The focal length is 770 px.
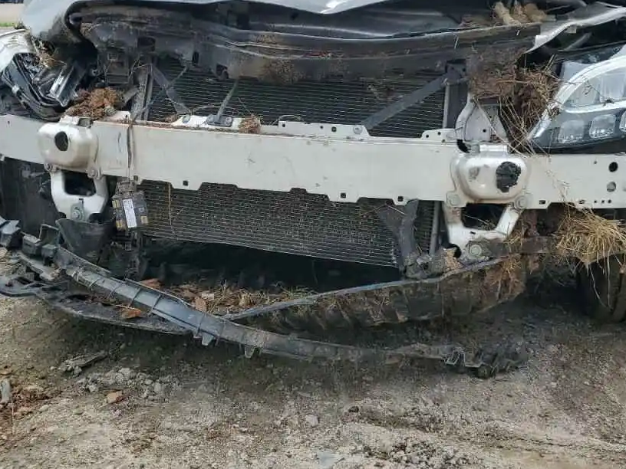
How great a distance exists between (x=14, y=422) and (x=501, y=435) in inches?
54.9

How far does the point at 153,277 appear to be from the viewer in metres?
2.70

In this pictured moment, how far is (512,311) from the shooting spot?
304 centimetres

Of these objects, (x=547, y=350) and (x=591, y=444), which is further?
(x=547, y=350)

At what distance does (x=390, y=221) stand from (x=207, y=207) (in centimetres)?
61

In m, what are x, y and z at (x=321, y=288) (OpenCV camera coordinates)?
(0.03, 0.18, 2.67)

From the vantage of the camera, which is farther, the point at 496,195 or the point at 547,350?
the point at 547,350

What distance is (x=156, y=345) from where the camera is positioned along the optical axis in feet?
9.10

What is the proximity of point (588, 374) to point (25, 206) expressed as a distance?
2.07 metres

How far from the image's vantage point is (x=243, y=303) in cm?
246

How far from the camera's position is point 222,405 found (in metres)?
2.39

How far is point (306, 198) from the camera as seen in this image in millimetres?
2395

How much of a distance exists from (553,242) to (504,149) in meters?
0.33

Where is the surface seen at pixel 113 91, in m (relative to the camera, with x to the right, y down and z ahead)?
(-0.65, -0.47, 2.56)

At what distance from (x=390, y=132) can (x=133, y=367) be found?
116 centimetres

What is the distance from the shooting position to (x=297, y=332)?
2390mm

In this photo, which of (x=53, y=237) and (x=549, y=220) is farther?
(x=53, y=237)

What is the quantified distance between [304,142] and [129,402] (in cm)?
96

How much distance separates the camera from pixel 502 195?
2.12 meters

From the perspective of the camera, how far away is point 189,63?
2403 millimetres

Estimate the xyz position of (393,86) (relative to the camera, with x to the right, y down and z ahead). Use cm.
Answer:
(24, -44, 228)
